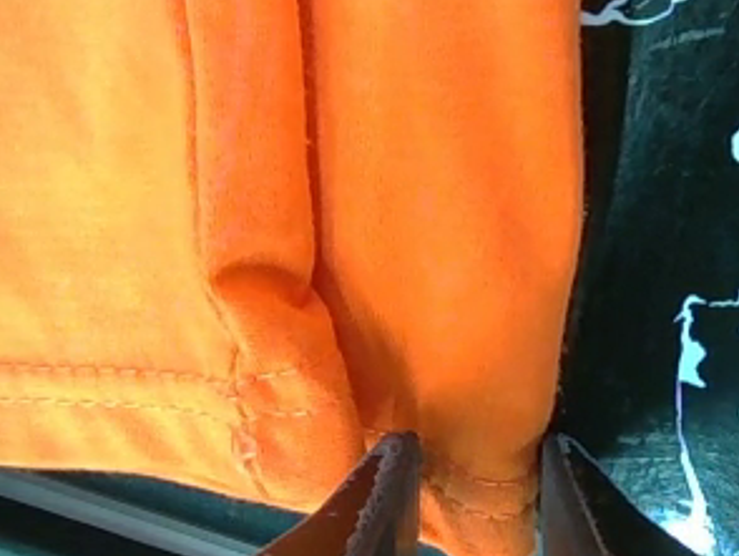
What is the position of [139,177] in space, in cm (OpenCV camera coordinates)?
(-3.1, -1.3, 13.9)

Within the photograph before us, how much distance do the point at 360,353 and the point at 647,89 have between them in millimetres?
54

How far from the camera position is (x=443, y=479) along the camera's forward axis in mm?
147

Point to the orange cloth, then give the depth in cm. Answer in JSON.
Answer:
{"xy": [54, 49], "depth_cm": 13.7}

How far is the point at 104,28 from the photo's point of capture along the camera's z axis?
133 millimetres

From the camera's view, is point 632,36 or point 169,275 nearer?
point 632,36

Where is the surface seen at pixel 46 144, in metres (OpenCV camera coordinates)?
(-0.044, -0.018, 0.143)

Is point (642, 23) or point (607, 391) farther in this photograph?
point (607, 391)

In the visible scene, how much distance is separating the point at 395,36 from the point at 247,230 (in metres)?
0.032

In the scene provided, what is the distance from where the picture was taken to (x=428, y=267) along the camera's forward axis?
13.2cm

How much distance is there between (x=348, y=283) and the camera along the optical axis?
0.453 ft

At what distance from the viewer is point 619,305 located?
0.438 ft

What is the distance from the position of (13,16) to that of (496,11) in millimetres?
65

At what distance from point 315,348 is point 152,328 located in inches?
1.03

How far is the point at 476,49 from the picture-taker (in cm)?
11.9

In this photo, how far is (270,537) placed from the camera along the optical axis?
7.37 inches

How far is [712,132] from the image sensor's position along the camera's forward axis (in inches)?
4.69
